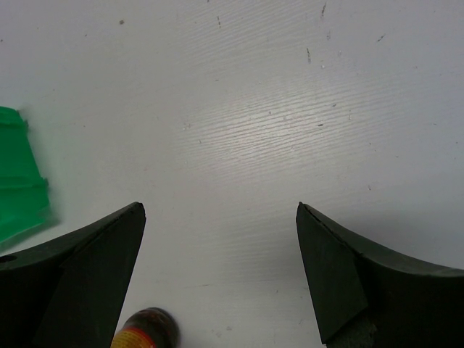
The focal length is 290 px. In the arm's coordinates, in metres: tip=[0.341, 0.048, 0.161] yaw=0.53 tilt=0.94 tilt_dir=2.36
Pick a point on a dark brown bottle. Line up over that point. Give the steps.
Dark brown bottle: at (152, 328)
Where the gripper would land: (273, 196)
Error right in the image ~ -0.127 m
Error up in the image ~ -0.147 m
Image right, in the arm's axes = (cos(yaw), sin(yaw)) = (cos(0.53), sin(0.53)) = (0.863, 0.506)
Image up, in the arm's axes = (-sin(yaw), cos(yaw)) = (-0.506, 0.863)
Move = error right * image right + error up * image up = -0.127 * (0.863, 0.506) + (-0.147) * (-0.506, 0.863) = (-0.035, -0.191) m
New position = tip + move = (0.341, 0.048) + (-0.035, -0.191) = (0.306, -0.143) m
Length of the move = sqrt((-0.035)**2 + (-0.191)**2) = 0.194 m
Already lined up (within 0.02 m)? 0.194 >= 0.02, so no
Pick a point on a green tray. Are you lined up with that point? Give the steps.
Green tray: at (25, 204)
Where the gripper would land: (273, 196)
Error right in the image ~ -0.304 m
Error up in the image ~ -0.018 m
Image right, in the arm's axes = (cos(yaw), sin(yaw)) = (cos(0.53), sin(0.53)) = (0.863, 0.506)
Image up, in the arm's axes = (-sin(yaw), cos(yaw)) = (-0.506, 0.863)
Move = error right * image right + error up * image up = -0.304 * (0.863, 0.506) + (-0.018) * (-0.506, 0.863) = (-0.253, -0.169) m
New position = tip + move = (0.341, 0.048) + (-0.253, -0.169) = (0.088, -0.121) m
Length of the move = sqrt((-0.253)**2 + (-0.169)**2) = 0.304 m
Lined up (within 0.02 m)? 0.304 >= 0.02, so no
